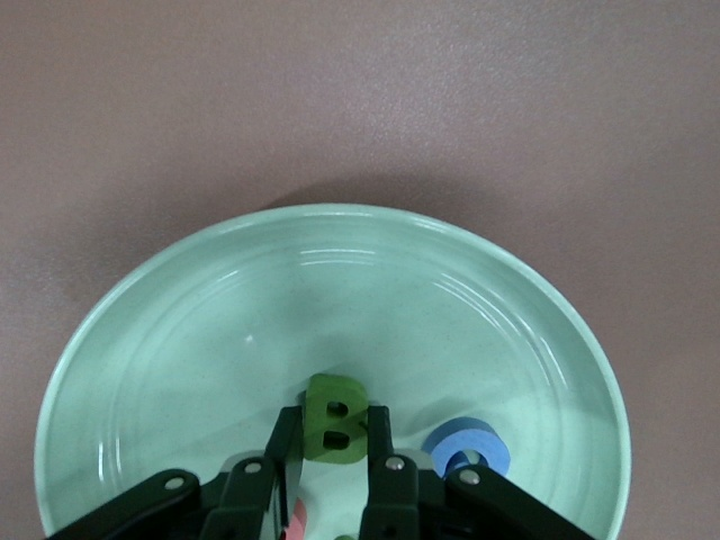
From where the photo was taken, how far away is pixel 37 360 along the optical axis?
0.528 feet

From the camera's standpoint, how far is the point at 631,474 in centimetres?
17.7

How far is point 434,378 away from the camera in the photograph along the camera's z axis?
0.527 feet

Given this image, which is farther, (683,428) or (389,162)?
(683,428)

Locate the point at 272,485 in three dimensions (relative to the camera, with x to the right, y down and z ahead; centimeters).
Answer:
(-2.3, 5.4, 10.9)

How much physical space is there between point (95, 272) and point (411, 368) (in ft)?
0.388

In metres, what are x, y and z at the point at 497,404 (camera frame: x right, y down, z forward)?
(0.051, 0.050, 0.163)

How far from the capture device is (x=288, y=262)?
14.7 cm

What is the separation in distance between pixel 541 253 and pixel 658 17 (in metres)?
0.082

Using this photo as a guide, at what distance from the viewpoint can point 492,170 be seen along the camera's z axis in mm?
147

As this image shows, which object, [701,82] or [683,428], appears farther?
[683,428]

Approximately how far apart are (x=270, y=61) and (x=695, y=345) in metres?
0.184

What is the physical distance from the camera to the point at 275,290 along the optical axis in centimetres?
15.1

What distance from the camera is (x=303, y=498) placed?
0.173 m

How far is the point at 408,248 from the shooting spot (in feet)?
0.459

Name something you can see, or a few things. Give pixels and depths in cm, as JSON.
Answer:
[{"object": "blue letter", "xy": [470, 446], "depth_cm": 16.0}]

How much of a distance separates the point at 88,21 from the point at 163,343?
0.106 meters
